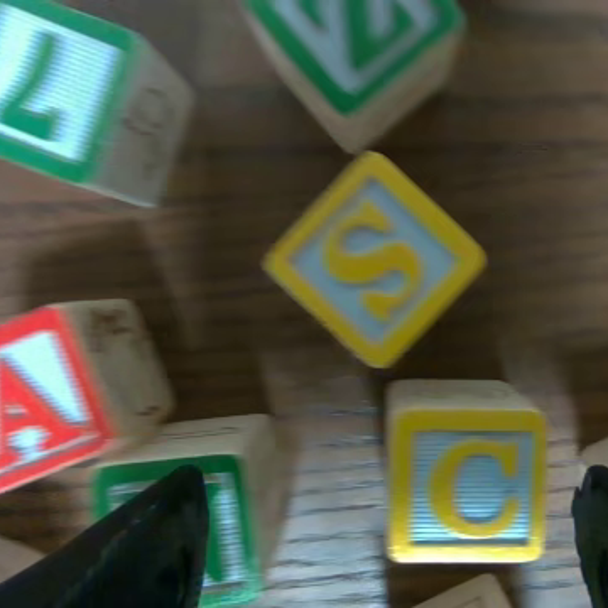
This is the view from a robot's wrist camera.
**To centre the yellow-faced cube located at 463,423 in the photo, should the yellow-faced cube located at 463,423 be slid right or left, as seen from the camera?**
Left.

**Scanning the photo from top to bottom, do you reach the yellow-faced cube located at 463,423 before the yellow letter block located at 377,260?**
No.

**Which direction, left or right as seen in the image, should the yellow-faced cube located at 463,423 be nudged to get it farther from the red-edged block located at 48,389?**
Right.

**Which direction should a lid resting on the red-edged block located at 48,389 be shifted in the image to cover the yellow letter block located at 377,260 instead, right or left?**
Right.

